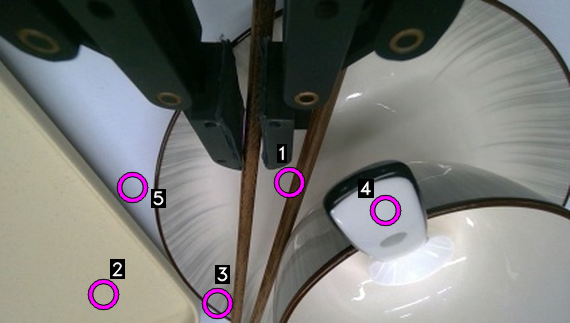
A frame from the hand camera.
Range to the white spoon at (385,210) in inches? Approximately 2.2 inches.
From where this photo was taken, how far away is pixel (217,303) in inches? 5.8 inches, roughly.
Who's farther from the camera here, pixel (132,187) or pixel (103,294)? Pixel (103,294) is the farther one.
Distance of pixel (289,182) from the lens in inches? 5.7 inches from the camera.
